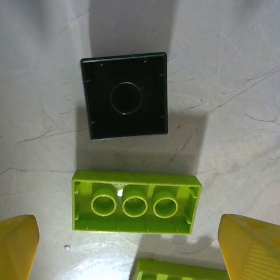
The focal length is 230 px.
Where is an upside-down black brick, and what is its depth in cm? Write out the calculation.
Position in the image: (125, 95)
Endpoints: (123, 55), (129, 135)
Apparent size = √((129 - 123)² + (135 - 55)²) = 80 px
Physical size ≈ 3.0 cm
Distance = focal length × physical size / apparent size = 230 × 3.0 / 80 = 8.6 cm
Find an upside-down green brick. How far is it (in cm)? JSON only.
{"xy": [136, 201], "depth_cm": 12.3}
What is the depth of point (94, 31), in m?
0.10
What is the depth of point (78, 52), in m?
0.10
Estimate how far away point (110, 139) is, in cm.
11.8
